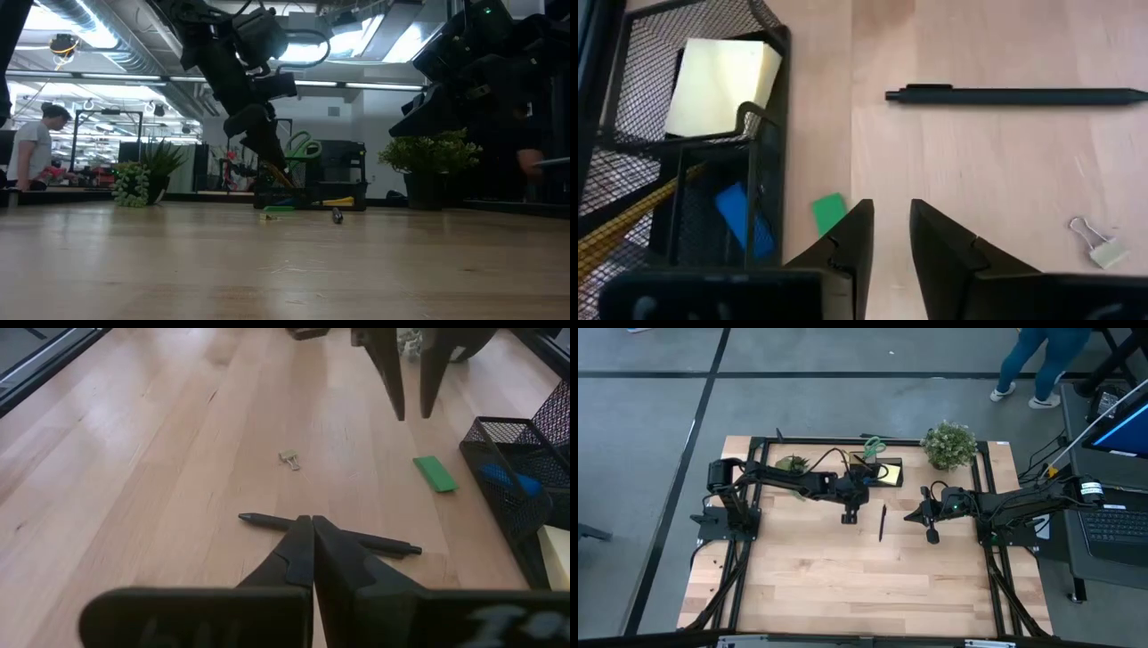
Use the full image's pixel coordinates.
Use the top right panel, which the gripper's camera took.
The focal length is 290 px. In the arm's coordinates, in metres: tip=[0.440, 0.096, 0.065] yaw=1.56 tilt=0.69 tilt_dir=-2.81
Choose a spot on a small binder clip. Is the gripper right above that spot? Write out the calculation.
Small binder clip: pixel (1093, 244)
Going straight down, the gripper lands at: (914, 227)
Gap right in the picture ≈ 0.093 m
Gap up in the picture ≈ -0.011 m
Picture right, in the arm's axes = (cos(yaw), sin(yaw)) = (cos(1.56), sin(1.56)) = (0.011, 1.000)
Picture up, in the arm's axes = (-sin(yaw), cos(yaw)) = (-1.000, 0.011)
Move = gap right · picture right + gap up · picture up = 0.093 · (0.011, 1.000) + (-0.011) · (-1.000, 0.011) = (0.012, 0.093) m
New position = tip + move = (0.440, 0.096) + (0.012, 0.093) = (0.452, 0.189) m
Length of the move = √(0.012² + 0.093²) = 0.094 m
Lined up (within 0.02 m)? 0.094 ≥ 0.02, so no
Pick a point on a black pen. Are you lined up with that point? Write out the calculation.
Black pen: pixel (1015, 94)
Going straight down, the gripper lands at: (914, 227)
Gap right in the picture ≈ 0.066 m
Gap up in the picture ≈ 0.077 m
Picture right, in the arm's axes = (cos(yaw), sin(yaw)) = (cos(1.56), sin(1.56)) = (0.011, 1.000)
Picture up, in the arm's axes = (-sin(yaw), cos(yaw)) = (-1.000, 0.011)
Move = gap right · picture right + gap up · picture up = 0.066 · (0.011, 1.000) + 0.077 · (-1.000, 0.011) = (-0.076, 0.067) m
New position = tip + move = (0.440, 0.096) + (-0.076, 0.067) = (0.364, 0.163) m
Length of the move = √((-0.076)² + 0.067²) = 0.101 m
Lined up (within 0.02 m)? 0.101 ≥ 0.02, so no
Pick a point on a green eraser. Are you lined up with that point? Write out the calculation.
Green eraser: pixel (829, 213)
Going straight down, the gripper lands at: (914, 227)
Gap right in the picture ≈ -0.055 m
Gap up in the picture ≈ 0.009 m
Picture right, in the arm's axes = (cos(yaw), sin(yaw)) = (cos(1.56), sin(1.56)) = (0.011, 1.000)
Picture up, in the arm's axes = (-sin(yaw), cos(yaw)) = (-1.000, 0.011)
Move = gap right · picture right + gap up · picture up = -0.055 · (0.011, 1.000) + 0.009 · (-1.000, 0.011) = (-0.010, -0.055) m
New position = tip + move = (0.440, 0.096) + (-0.010, -0.055) = (0.430, 0.041) m
Length of the move = √((-0.010)² + (-0.055)²) = 0.056 m
Lined up (within 0.02 m)? 0.056 ≥ 0.02, so no
